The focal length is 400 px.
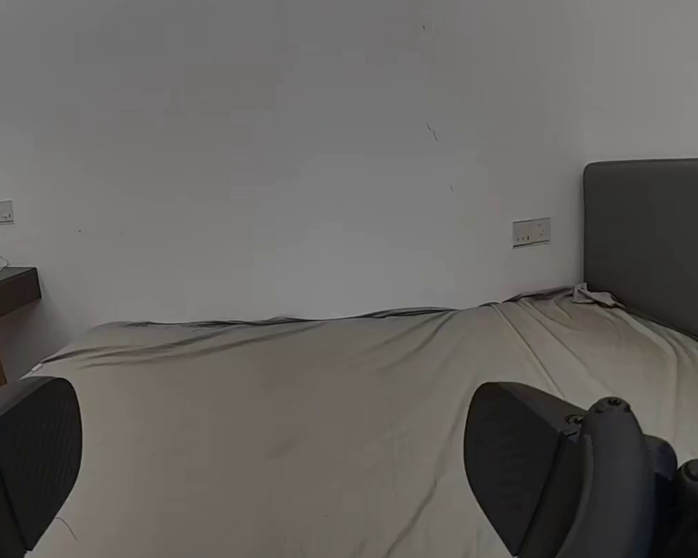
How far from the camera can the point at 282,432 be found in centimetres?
82.9

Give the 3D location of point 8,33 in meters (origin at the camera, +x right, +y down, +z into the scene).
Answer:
(-1.468, -1.024, 1.044)

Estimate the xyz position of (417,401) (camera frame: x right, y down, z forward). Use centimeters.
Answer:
(16.9, 29.3, 93.3)

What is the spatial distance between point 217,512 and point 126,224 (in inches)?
45.02

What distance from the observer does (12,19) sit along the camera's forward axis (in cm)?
102.7

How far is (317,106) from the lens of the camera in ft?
4.25

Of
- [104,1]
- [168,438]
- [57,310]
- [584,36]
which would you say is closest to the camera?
[168,438]

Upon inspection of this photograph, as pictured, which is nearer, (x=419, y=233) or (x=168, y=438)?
(x=168, y=438)

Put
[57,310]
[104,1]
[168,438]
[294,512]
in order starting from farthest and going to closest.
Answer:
[57,310], [104,1], [168,438], [294,512]

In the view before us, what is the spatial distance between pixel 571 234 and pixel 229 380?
1396 mm

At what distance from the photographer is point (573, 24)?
126.2 cm

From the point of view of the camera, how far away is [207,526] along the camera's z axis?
21.82 inches

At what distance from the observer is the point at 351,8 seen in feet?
3.97

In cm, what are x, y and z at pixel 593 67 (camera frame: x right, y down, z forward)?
(100.9, -75.6, 124.7)

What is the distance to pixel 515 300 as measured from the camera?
60.50 inches

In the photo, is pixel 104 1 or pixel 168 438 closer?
pixel 168 438

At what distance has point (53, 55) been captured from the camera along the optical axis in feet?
3.65

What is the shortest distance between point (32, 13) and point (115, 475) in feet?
5.90

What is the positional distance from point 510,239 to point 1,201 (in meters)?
2.14

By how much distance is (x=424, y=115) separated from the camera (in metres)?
1.34

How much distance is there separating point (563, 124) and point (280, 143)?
1.13 meters

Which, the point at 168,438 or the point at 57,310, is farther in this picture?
the point at 57,310

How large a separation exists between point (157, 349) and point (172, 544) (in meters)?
0.83
